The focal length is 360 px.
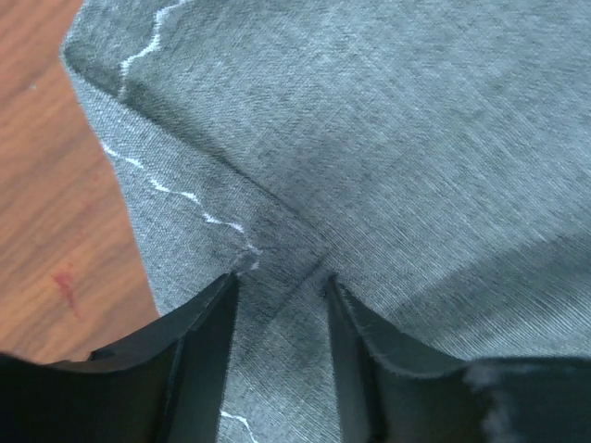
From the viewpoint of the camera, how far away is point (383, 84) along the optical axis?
126 millimetres

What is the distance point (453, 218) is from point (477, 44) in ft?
0.198

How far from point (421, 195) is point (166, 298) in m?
0.119

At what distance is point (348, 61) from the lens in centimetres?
12.6

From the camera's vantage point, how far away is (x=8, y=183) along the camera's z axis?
160 millimetres

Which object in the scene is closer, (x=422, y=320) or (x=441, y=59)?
(x=441, y=59)

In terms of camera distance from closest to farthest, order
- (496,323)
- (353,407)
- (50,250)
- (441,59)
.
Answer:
(353,407) → (441,59) → (496,323) → (50,250)

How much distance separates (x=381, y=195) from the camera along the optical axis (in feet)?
0.450

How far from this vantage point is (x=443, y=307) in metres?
0.146

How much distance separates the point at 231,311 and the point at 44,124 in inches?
4.35

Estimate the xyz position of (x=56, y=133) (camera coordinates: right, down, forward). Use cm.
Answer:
(-9.9, -3.6, 15.0)

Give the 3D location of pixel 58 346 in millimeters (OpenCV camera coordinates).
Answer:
(-121, 64, 185)

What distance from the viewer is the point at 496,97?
0.400 ft

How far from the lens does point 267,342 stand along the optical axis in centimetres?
15.8

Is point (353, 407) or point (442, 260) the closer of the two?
point (353, 407)

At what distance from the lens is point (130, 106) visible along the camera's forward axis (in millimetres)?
138

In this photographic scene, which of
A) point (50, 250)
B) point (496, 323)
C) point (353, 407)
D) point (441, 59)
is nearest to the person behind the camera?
point (353, 407)

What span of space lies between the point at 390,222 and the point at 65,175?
0.138m

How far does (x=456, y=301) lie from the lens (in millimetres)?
145

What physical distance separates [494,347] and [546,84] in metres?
0.100

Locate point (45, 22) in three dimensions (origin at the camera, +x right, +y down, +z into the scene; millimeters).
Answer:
(-94, -75, 137)

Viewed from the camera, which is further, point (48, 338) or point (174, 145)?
point (48, 338)

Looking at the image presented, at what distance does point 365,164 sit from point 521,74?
59 mm
